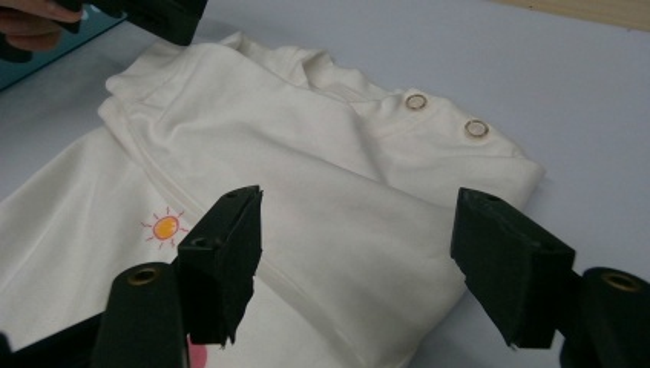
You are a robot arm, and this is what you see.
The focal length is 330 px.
Prompt: Do you have the shirt in sight? Answer yes or no.
Response: yes

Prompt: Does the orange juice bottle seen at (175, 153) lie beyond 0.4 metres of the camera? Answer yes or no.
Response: No orange juice bottle in view, so I can't say.

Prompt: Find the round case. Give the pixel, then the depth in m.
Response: I can't see the round case here.

